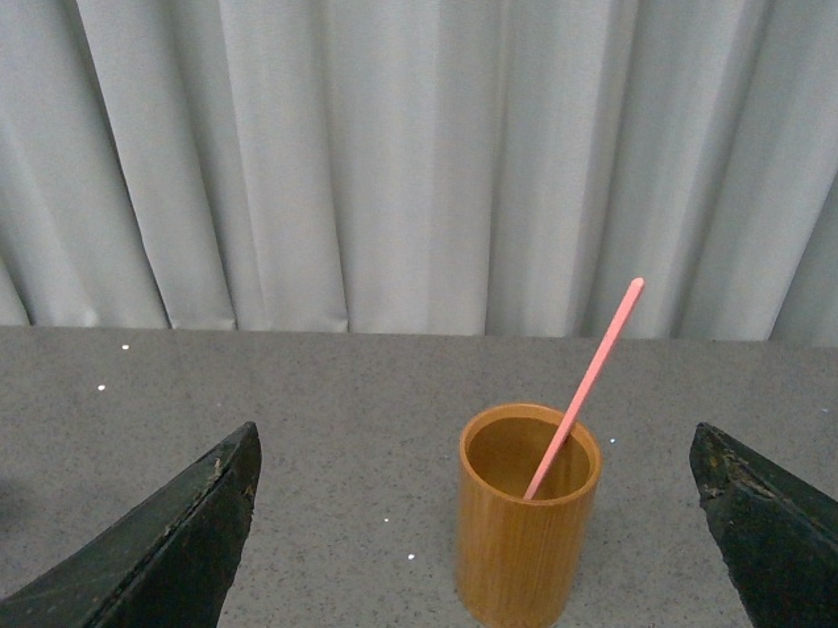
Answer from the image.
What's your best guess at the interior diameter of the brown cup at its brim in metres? 0.072
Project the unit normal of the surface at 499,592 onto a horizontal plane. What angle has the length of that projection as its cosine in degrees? 0
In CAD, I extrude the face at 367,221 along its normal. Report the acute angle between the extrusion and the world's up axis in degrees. 90
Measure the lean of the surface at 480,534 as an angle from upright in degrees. 1
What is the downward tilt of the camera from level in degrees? 31
